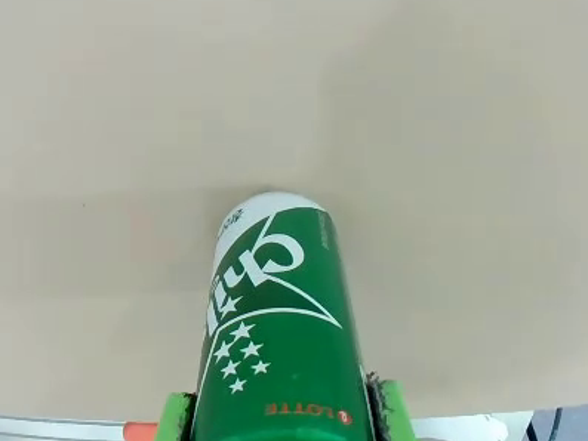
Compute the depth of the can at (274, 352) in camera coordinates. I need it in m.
0.128 m
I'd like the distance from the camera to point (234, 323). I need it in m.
0.142 m
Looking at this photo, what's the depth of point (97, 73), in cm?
19.6 cm
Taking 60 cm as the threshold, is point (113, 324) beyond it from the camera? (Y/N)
N
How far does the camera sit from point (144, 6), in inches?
7.3 in
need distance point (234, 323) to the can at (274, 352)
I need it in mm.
19 mm
